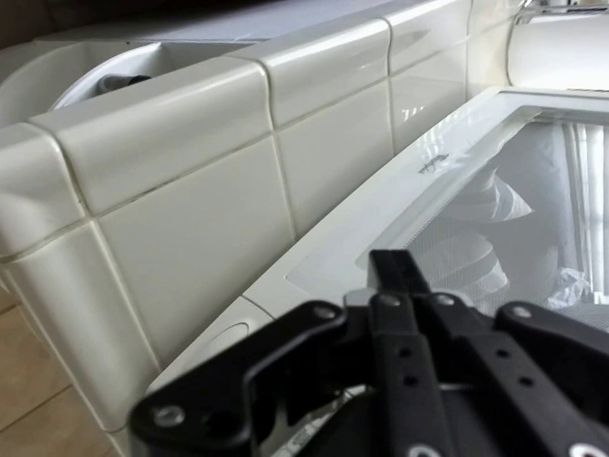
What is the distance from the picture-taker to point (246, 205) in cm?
36.3

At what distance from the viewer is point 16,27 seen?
0.973 m

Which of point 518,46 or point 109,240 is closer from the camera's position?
point 109,240

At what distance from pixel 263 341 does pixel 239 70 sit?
256 millimetres

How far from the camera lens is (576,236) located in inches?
15.72

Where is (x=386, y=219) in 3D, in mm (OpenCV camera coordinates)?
(68, -7, 391)

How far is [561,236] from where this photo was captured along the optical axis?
0.401 m

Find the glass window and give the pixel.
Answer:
(529, 209)

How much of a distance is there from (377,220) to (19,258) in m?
0.258

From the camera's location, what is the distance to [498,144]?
0.495 meters

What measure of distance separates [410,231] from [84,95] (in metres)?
0.407

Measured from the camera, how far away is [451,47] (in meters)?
0.505

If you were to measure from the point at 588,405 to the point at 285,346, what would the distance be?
0.070m

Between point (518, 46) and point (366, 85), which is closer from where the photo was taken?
point (366, 85)

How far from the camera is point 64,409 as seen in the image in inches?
49.58

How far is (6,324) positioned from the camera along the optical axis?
111.1 centimetres

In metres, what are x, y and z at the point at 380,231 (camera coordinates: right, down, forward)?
(0.062, 0.002, 0.380)

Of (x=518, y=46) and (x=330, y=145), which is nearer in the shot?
(x=330, y=145)
